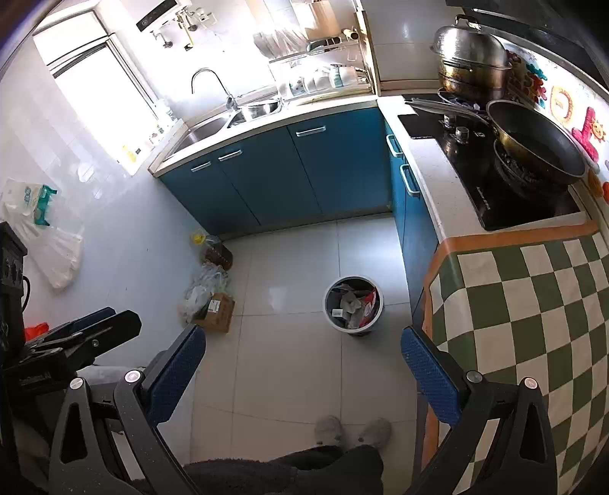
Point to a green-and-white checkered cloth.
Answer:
[533, 324]

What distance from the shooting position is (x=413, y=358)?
96 mm

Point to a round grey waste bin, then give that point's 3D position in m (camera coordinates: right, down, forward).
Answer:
[353, 305], at (0.234, 0.214, 1.043)

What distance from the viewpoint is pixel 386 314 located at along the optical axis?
1.10 metres

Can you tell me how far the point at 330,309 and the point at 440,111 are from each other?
0.84m

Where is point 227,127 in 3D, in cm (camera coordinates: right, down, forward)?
(-40.3, -70.7, 106.6)

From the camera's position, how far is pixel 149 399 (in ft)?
0.19

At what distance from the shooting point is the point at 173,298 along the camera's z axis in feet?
3.91

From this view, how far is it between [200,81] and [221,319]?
147.0cm

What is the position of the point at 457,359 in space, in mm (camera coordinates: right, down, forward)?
(257, 168, 298)

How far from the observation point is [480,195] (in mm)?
394

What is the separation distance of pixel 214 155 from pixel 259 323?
3.124 ft

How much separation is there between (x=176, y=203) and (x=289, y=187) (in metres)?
0.72

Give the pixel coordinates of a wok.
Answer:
(533, 149)

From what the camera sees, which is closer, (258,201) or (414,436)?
(414,436)

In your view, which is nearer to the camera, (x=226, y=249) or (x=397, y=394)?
(x=397, y=394)

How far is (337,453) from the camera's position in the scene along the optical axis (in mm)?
684

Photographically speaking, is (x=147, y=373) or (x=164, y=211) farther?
(x=164, y=211)

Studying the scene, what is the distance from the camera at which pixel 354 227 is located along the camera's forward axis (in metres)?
1.43

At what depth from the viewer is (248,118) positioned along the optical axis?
1061 mm
